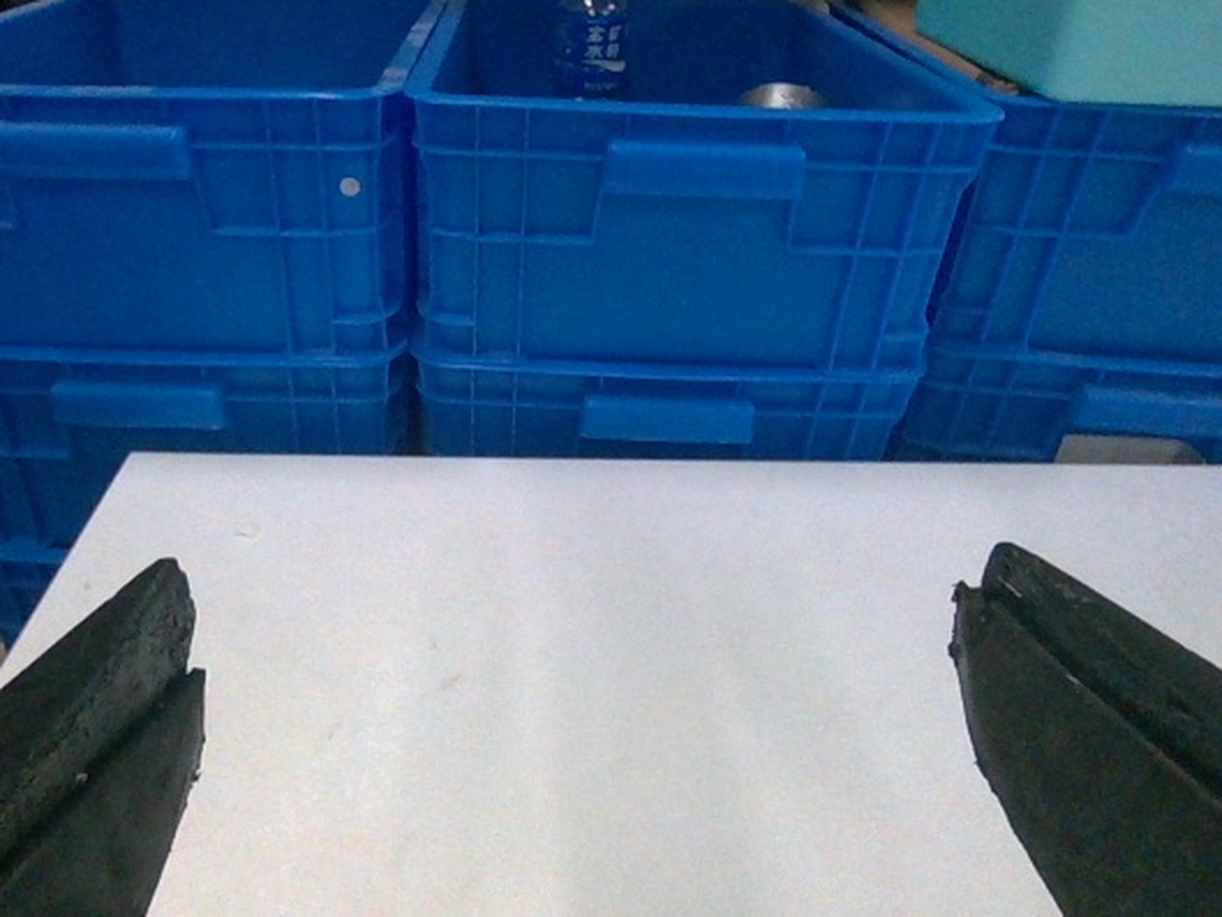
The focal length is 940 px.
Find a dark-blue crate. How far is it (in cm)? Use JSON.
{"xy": [675, 222], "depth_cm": 51.5}
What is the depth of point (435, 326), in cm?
55.5
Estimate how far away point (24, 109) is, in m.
0.479
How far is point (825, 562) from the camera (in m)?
0.494
